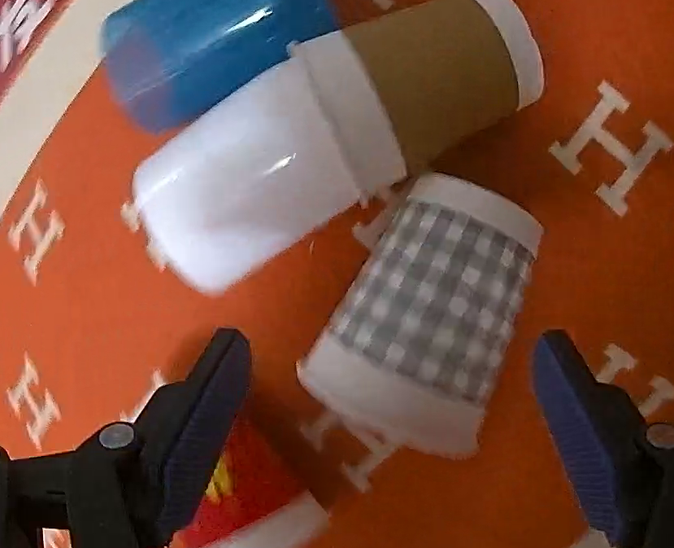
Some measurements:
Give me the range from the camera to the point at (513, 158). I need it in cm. 21.4
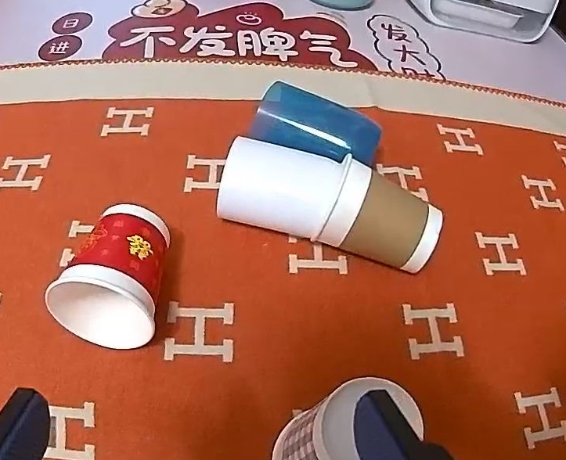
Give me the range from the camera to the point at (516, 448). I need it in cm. 30.8
